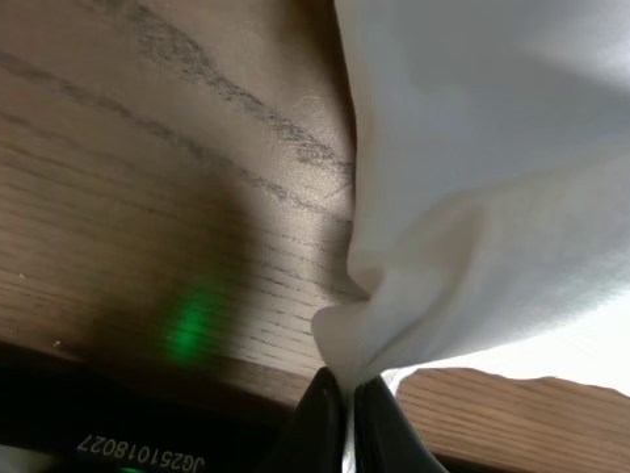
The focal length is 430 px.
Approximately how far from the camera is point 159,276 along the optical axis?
0.135m

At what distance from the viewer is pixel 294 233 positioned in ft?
0.392

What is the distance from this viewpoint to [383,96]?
0.093 meters

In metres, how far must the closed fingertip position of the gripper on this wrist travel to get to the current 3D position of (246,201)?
0.053

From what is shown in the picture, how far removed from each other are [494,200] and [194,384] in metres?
0.134

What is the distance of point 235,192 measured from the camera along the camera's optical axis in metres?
0.113

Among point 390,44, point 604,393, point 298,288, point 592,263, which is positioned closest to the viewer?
point 390,44

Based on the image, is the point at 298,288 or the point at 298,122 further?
the point at 298,288

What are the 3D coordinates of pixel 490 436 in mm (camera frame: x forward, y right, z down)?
(182, 78, 89)

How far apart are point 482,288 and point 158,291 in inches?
3.92

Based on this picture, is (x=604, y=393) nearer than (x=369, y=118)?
No

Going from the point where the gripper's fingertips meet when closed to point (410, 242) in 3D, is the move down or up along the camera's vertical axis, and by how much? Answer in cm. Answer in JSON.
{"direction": "up", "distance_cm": 3.2}

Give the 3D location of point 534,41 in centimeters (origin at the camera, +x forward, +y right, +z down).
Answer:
(8.3, 4.5, -4.0)

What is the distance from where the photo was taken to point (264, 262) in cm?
12.8

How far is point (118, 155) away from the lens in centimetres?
10.9

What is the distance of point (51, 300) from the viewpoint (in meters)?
0.148

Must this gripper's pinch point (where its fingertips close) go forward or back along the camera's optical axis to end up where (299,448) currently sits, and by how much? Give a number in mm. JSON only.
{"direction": "back", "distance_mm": 34}

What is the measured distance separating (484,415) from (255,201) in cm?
13.4

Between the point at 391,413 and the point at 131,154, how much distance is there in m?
0.085

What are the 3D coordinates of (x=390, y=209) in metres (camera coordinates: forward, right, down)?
(0.108, 0.019, -0.007)

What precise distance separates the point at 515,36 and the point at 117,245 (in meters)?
0.116

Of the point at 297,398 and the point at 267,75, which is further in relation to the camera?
the point at 297,398

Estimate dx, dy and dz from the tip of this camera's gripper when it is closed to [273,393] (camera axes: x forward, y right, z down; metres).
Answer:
(0.078, -0.023, 0.029)

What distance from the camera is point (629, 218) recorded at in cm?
10.4

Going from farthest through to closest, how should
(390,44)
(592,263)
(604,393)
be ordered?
(604,393)
(592,263)
(390,44)

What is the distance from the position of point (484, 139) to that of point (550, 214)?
0.093 feet

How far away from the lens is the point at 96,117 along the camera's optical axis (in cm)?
10.3
